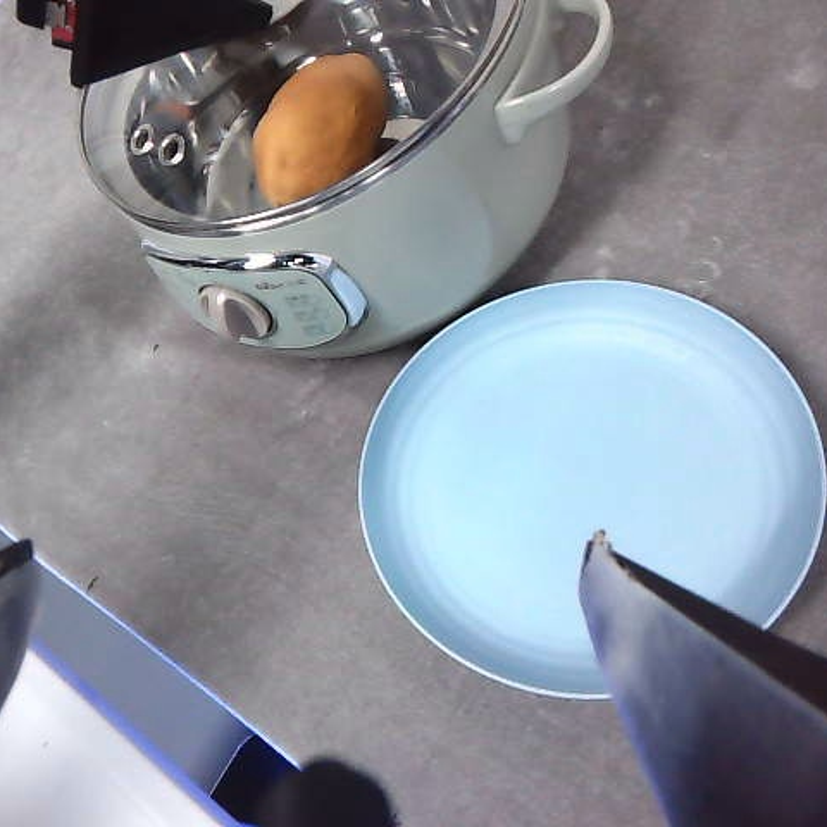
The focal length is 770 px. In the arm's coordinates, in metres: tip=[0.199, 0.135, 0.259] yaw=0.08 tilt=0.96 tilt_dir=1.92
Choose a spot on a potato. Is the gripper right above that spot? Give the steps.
Potato: pixel (317, 126)
Going straight down, the gripper lands at: (510, 755)
Error right in the picture ≈ -0.048 m
Error up in the picture ≈ 0.288 m
Picture right, in the arm's axes = (cos(yaw), sin(yaw)) = (cos(0.08), sin(0.08)) = (0.997, 0.080)
Picture up, in the arm's axes = (-sin(yaw), cos(yaw)) = (-0.080, 0.997)
Move = error right · picture right + error up · picture up = -0.048 · (0.997, 0.080) + 0.288 · (-0.080, 0.997) = (-0.071, 0.283) m
New position = tip + move = (0.199, 0.135) + (-0.071, 0.283) = (0.128, 0.418) m
Distance to move = √((-0.071)² + 0.283²) = 0.292 m
Lined up (within 0.02 m)? 0.292 ≥ 0.02, so no
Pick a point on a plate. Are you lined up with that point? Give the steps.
Plate: pixel (593, 485)
Going straight down, the gripper lands at: (510, 755)
Error right in the picture ≈ 0.054 m
Error up in the picture ≈ 0.114 m
Picture right, in the arm's axes = (cos(yaw), sin(yaw)) = (cos(0.08), sin(0.08)) = (0.997, 0.080)
Picture up, in the arm's axes = (-sin(yaw), cos(yaw)) = (-0.080, 0.997)
Move = error right · picture right + error up · picture up = 0.054 · (0.997, 0.080) + 0.114 · (-0.080, 0.997) = (0.045, 0.118) m
New position = tip + move = (0.199, 0.135) + (0.045, 0.118) = (0.244, 0.253) m
Distance to move = √(0.045² + 0.118²) = 0.126 m
Lined up (within 0.02 m)? 0.126 ≥ 0.02, so no
